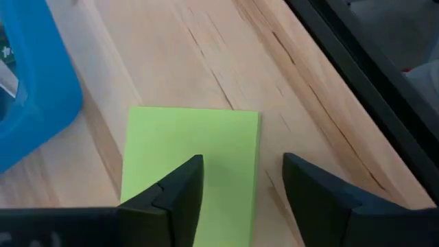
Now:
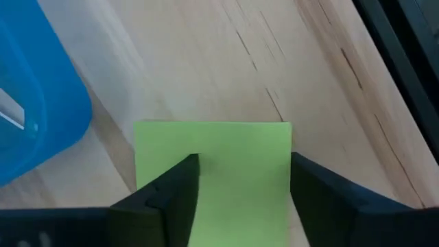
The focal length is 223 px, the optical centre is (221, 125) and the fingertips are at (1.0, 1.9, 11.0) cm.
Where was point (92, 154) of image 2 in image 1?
[82, 145]
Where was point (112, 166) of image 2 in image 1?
[99, 157]
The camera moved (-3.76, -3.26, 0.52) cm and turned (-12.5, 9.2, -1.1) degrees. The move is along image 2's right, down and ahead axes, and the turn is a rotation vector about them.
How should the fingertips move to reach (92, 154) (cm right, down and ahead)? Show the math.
Match in image 1: (82, 145)
Lens distortion: small
Corrected for the turn = (82, 145) rotated by (12.5, -9.2, 1.1) degrees = (25, 92)
Parallax in x = 25 − 92 = -67 px
Pixels from centre = 25 − 221 = -196 px
Depth = (focal length × move right − pixels from centre × move ahead) / parallax = (223 × (-3.76) − (-196) × 0.52) / (-67) = (-838.48 − (-101.92)) / (-67) = -736.56 / (-67) = 11.0 cm
Right of the camera = (x − centre x) × depth / focal length = (92 − 221) × 11.0 / 223 = -6.4 cm
Down from the camera = (y − centre y) × depth / focal length = (154 − 125) × 11.0 / 223 = 1.4 cm
Offset = (right, down, depth) − fingertips = (-6.4, 1.4, 11.0) − (1.0, 1.9, 11.0) = (-7.4, -0.5, 0.0) cm
Is that point where the fingertips would close? no
